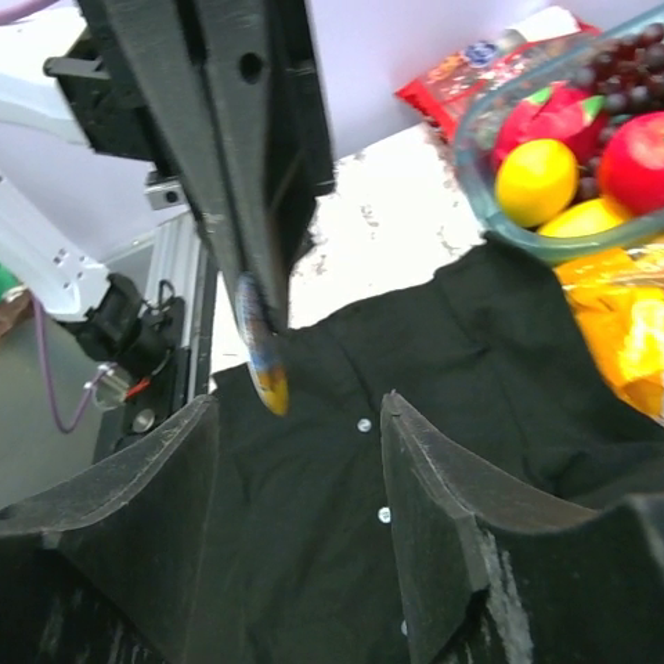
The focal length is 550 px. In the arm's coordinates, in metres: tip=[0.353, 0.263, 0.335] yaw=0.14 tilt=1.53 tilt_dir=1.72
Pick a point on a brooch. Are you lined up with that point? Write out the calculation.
Brooch: at (263, 363)
Going straight down, the gripper lands at: (495, 612)
Offset right in the picture ≈ -0.006 m
Offset up in the picture ≈ 0.012 m
Picture right, in the arm's axes = (cos(yaw), sin(yaw)) = (cos(0.14), sin(0.14)) = (0.990, 0.140)
Picture up, in the arm's axes = (-sin(yaw), cos(yaw)) = (-0.140, 0.990)
Move = offset right × picture right + offset up × picture up = -0.006 × (0.990, 0.140) + 0.012 × (-0.140, 0.990) = (-0.008, 0.011) m
Target = tip + move = (0.353, 0.263) + (-0.008, 0.011) = (0.345, 0.274) m
Distance to move = √((-0.008)² + 0.011²) = 0.014 m
Lined up (within 0.02 m)? 0.014 < 0.02, so yes
